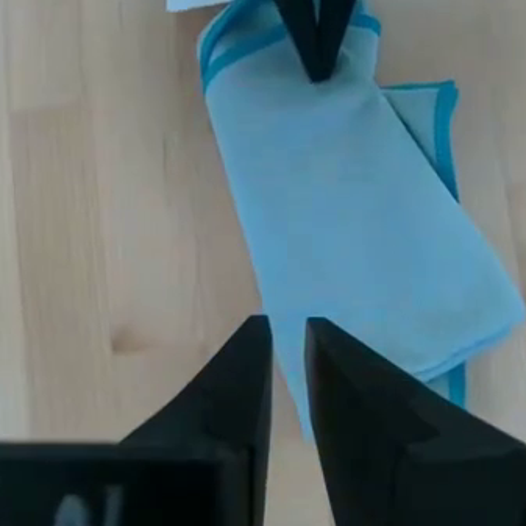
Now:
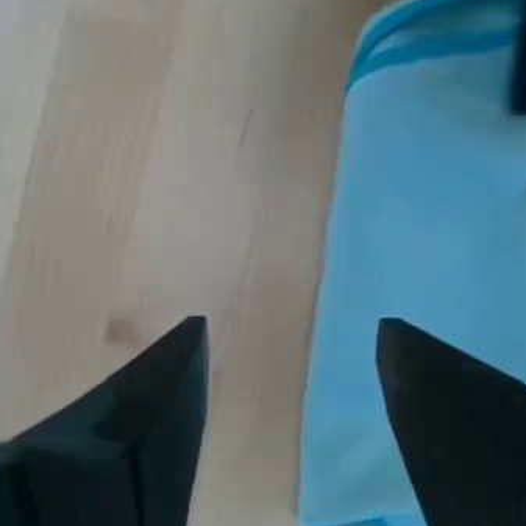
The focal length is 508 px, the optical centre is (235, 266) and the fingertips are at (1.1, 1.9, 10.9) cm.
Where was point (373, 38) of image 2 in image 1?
[206, 50]
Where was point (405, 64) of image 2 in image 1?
[233, 64]
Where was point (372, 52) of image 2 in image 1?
[209, 61]
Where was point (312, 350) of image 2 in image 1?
[264, 303]
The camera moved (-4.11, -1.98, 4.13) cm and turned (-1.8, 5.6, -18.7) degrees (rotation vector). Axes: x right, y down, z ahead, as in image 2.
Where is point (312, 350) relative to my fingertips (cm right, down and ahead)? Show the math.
Same point in image 1: (264, 303)
Lens distortion: small
Without the rotation = (264, 303) rotated by (1.8, -5.6, 18.7) degrees = (204, 287)
Disparity in x = 204 − 312 = -108 px
Pixels from centre = 204 − 235 = -31 px
Depth = (focal length × move right − pixels from centre × move ahead) ÷ disparity = (508 × (-4.11) − (-31) × 4.13) ÷ (-108) = (-2087.88 − (-128.03)) ÷ (-108) = -1959.85 ÷ (-108) = 18.1 cm
Right of the camera = (x − centre x) × depth ÷ focal length = (312 − 235) × 18.1 ÷ 508 = 2.7 cm
Down from the camera = (y − centre y) × depth ÷ focal length = (350 − 266) × 18.1 ÷ 508 = 3.0 cm
Offset = (right, down, depth) − fingertips = (2.7, 3.0, 18.1) − (1.1, 1.9, 10.9) = (1.6, 1.1, 7.2) cm
Between the fingers? no
